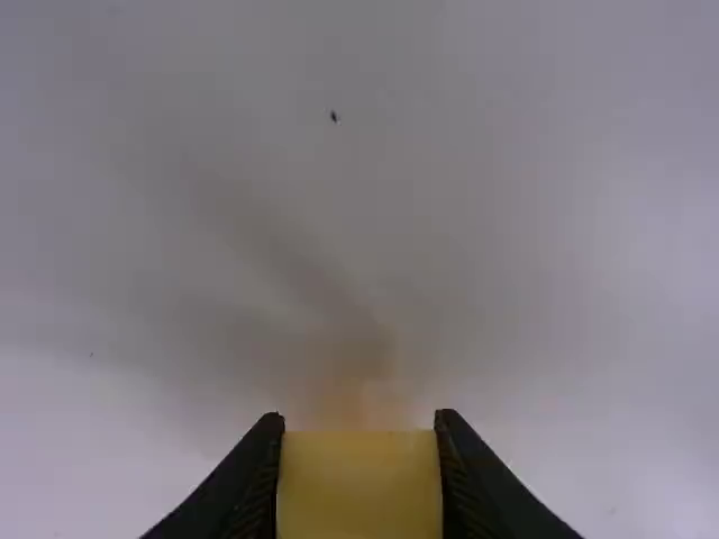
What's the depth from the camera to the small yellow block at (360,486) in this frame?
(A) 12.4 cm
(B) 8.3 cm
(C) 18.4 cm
B
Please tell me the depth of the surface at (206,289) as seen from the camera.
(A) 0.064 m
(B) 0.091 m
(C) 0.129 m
B
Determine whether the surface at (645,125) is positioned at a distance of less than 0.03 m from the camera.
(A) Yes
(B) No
B
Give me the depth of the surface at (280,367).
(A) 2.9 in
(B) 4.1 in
B
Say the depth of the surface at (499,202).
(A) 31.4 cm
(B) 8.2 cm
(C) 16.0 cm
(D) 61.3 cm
B
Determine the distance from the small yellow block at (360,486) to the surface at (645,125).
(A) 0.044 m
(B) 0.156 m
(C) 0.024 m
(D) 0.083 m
D
